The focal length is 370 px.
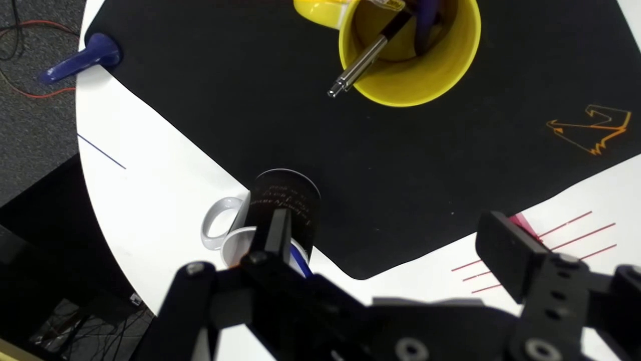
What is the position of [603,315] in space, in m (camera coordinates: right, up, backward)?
(0.089, -0.042, -0.114)

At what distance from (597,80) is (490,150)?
10.1cm

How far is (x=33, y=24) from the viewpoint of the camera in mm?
1144

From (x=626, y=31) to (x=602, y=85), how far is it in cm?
4.4

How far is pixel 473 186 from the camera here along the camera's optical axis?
1.266 feet

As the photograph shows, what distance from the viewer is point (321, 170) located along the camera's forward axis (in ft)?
1.32

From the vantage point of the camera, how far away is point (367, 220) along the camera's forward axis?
1.427ft

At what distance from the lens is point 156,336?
83 millimetres

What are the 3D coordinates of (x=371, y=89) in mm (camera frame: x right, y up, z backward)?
(35, 63, -248)

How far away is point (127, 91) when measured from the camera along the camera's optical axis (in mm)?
381

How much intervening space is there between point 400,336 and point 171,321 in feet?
0.18

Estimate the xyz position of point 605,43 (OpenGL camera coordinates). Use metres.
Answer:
(0.228, 0.111, -0.291)

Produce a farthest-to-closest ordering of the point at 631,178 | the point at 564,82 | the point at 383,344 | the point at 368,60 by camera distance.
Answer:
the point at 631,178 → the point at 564,82 → the point at 368,60 → the point at 383,344

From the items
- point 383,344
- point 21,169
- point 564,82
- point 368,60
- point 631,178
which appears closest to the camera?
point 383,344

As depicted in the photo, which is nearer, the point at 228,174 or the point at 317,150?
the point at 317,150

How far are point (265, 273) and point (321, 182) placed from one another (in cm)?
30.5

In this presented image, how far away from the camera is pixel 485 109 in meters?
0.34

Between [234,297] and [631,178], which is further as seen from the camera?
[631,178]

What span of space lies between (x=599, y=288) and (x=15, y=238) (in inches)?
53.84

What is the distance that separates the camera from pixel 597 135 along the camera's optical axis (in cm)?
33.6

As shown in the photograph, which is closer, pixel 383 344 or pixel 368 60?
pixel 383 344

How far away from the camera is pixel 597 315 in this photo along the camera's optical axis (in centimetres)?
11.5

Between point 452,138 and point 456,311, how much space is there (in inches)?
11.32
